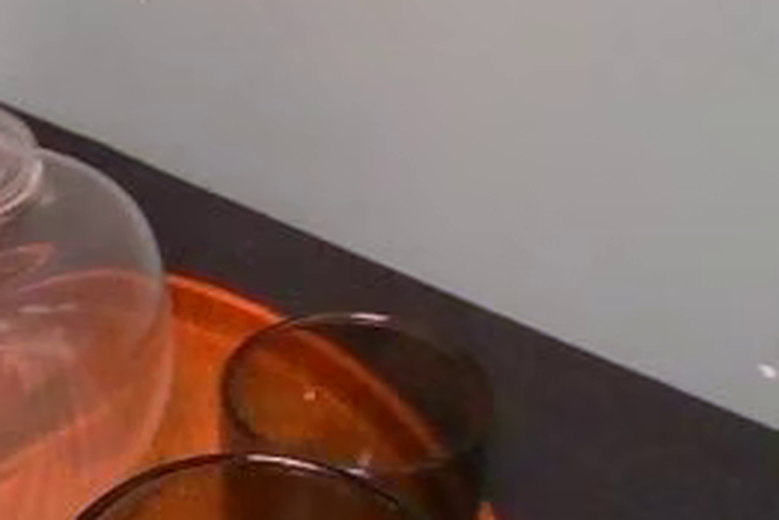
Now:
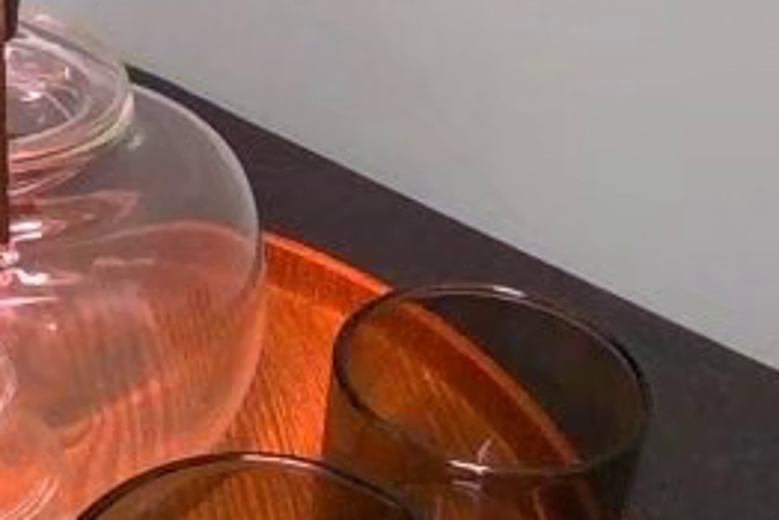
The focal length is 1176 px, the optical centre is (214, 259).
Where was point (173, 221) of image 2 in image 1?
[82, 272]
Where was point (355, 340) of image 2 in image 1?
[246, 366]
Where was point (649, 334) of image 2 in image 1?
[535, 350]
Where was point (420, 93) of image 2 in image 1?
[324, 142]
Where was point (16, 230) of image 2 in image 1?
out of view
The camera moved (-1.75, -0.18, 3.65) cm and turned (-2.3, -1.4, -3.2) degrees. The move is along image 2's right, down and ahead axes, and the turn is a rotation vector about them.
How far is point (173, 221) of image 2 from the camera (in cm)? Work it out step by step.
Same point in image 1: (82, 272)
Lens distortion: small
With the camera's turn undone = (82, 272) rotated by (2.3, 1.4, 3.2) degrees = (112, 218)
Parallax in x = 112 - 173 = -61 px
Pixels from centre = 112 - 214 = -102 px
Depth = (focal length * move right - pixels from centre * move ahead) / parallax = (1176 * (-1.75) - (-102) * 3.65) / (-61) = (-2058 - (-372.3)) / (-61) = -1685.7 / (-61) = 27.6 cm
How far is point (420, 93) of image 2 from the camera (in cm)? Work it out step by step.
Same point in image 1: (324, 142)
Lens distortion: small
With the camera's turn undone = (324, 142) rotated by (2.3, 1.4, 3.2) degrees = (361, 101)
Parallax in x = 361 - 420 = -59 px
Pixels from centre = 361 - 214 = 147 px
Depth = (focal length * move right - pixels from centre * move ahead) / parallax = (1176 * (-1.75) - 147 * 3.65) / (-59) = (-2058 - 536.55) / (-59) = -2594.55 / (-59) = 44.0 cm
